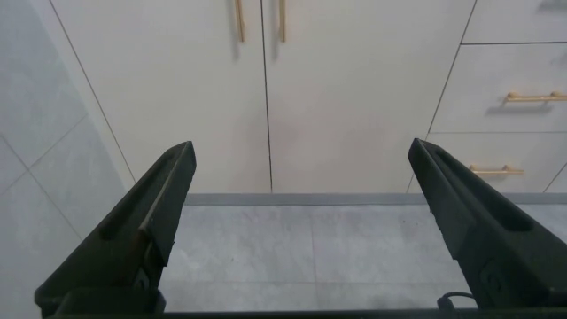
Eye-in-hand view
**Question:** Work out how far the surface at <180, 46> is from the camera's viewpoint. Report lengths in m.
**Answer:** 0.604 m.

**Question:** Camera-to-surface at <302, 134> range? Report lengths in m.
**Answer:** 0.758 m.

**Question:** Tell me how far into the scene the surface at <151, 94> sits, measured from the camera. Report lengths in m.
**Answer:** 0.675 m.

